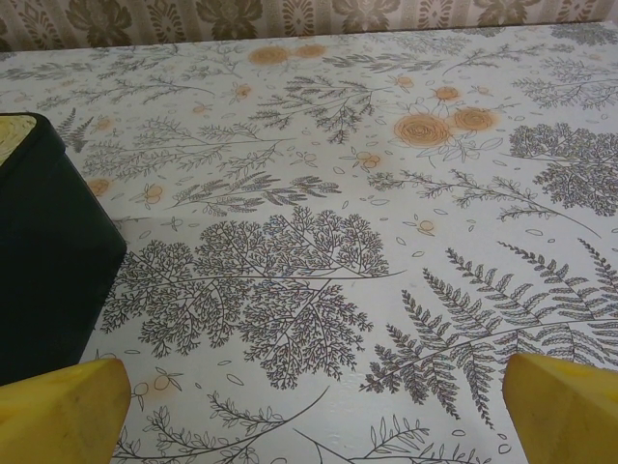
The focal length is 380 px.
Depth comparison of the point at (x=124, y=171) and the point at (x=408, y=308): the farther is the point at (x=124, y=171).
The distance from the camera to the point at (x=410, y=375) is 163 mm.
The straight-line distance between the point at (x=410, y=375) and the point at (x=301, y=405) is 49 mm.
